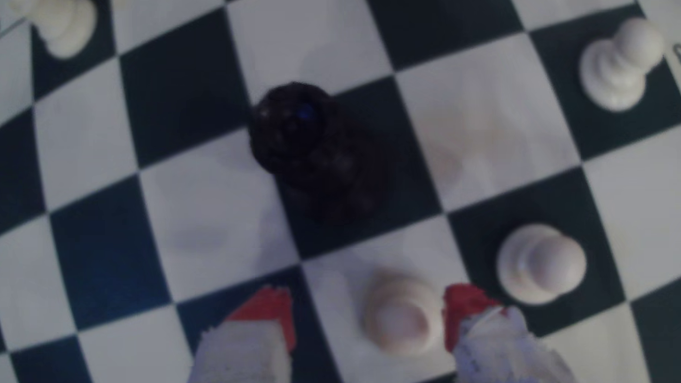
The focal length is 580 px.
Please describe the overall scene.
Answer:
A board with alternating dark and light squares fills the view, seen from above at an angle. Several white pieces and one black piece stand on it. Two gripper fingers with red tips extend from the bottom edge, with a white piece near the right one.
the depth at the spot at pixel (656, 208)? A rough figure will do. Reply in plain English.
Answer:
About 13 cm.
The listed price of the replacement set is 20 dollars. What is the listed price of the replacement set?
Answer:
20 dollars
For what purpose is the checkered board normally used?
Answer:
Playing board games such as chess
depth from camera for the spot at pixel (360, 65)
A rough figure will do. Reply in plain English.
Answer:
Roughly 14 cm.
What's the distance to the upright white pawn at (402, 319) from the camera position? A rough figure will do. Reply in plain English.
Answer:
That's 12 cm.
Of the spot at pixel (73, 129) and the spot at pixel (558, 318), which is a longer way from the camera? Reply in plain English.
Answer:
the spot at pixel (73, 129)
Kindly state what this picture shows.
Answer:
The picture shows a robotic or hand-held gripper with red-tipped fingers above a chessboard with white pieces and a black piece.
